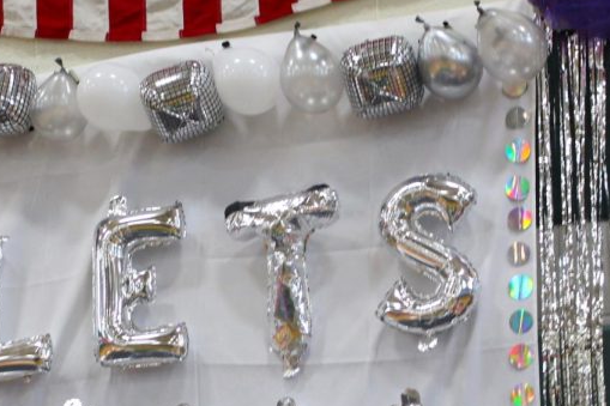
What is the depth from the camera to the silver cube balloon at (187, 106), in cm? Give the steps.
Opposite edges: (169, 65), (194, 139)
Real span parallel to the image plane ≈ 13.7 cm
Span in pixels = √((194 - 169)² + (139 - 65)²) = 78 px
Focal length ≈ 1710 px
Depth = focal length × real span / span in pixels = 1710 × 13.7 / 78 = 300.3 cm
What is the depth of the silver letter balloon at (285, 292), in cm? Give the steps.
Opposite edges: (236, 201), (300, 370)
Real span parallel to the image plane ≈ 31.6 cm
Span in pixels = √((300 - 236)² + (370 - 201)²) = 181 px
Depth = focal length × real span / span in pixels = 1710 × 31.6 / 181 = 298.5 cm
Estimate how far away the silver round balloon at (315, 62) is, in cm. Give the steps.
Opposite edges: (297, 22), (297, 109)
Real span parallel to the image plane ≈ 15.3 cm
Span in pixels = 109 - 22 = 87 px
Depth = focal length × real span / span in pixels = 1710 × 15.3 / 87 = 300.7 cm
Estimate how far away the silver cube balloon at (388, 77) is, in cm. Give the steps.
Opposite edges: (374, 38), (391, 115)
Real span parallel to the image plane ≈ 13.6 cm
Span in pixels = √((391 - 374)² + (115 - 38)²) = 79 px
Depth = focal length × real span / span in pixels = 1710 × 13.6 / 79 = 294.4 cm
